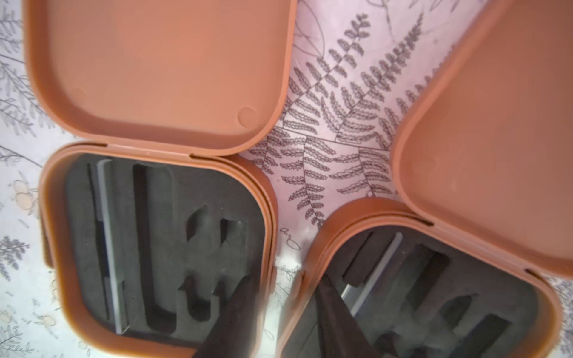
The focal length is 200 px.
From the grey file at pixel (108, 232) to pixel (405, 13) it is 15.1 cm.
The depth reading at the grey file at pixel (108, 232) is 9.5 cm.
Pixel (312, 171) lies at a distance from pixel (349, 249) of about 3.7 cm.
